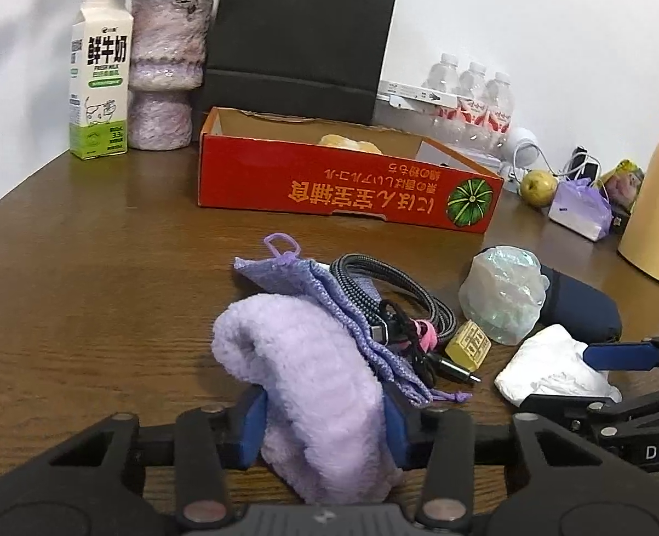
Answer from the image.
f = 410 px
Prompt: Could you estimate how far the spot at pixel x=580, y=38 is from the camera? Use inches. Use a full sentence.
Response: From the viewpoint of this photo, the spot at pixel x=580, y=38 is 26.8 in away.

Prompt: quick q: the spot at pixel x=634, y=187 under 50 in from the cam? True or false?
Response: True.

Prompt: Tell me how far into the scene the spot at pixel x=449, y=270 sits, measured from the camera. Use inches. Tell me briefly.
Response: The depth of the spot at pixel x=449, y=270 is 13.8 in.

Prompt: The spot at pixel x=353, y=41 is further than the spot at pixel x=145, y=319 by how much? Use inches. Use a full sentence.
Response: Subtracting the depth of the spot at pixel x=145, y=319 from that of the spot at pixel x=353, y=41 gives 12.3 in.

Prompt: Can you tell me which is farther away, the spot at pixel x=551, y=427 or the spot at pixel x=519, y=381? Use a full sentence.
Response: Given the spot at pixel x=551, y=427 and the spot at pixel x=519, y=381, the farther one from the lens is the spot at pixel x=519, y=381.

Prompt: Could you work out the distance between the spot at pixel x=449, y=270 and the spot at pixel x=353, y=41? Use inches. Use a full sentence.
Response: The distance separating the spot at pixel x=449, y=270 and the spot at pixel x=353, y=41 is roughly 15.1 in.

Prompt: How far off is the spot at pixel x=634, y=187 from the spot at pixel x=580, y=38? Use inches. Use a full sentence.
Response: A straight line from the spot at pixel x=580, y=38 to the spot at pixel x=634, y=187 would be 15.1 in long.

